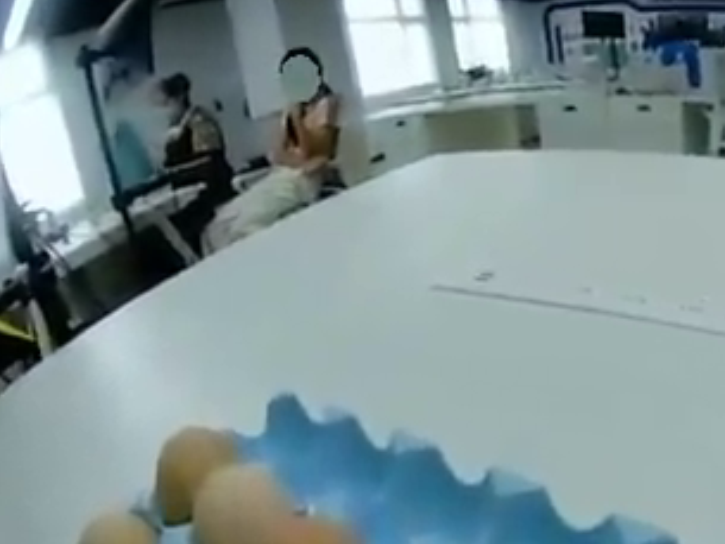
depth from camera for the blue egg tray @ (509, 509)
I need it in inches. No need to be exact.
Approximately 6 in.
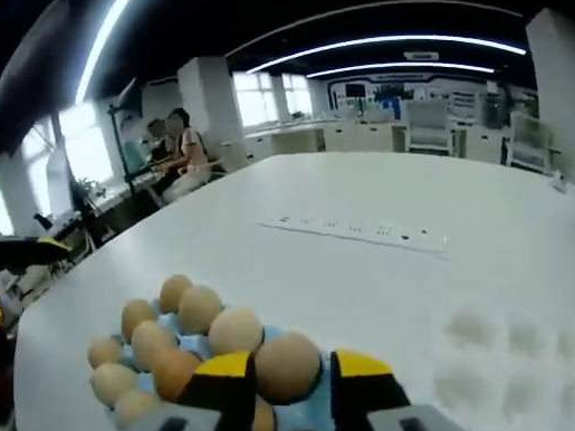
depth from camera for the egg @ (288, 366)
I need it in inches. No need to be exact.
Approximately 4 in.
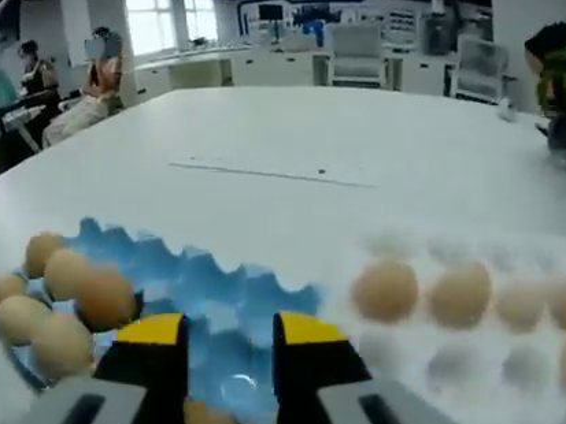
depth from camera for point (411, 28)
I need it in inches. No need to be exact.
Approximately 216 in.
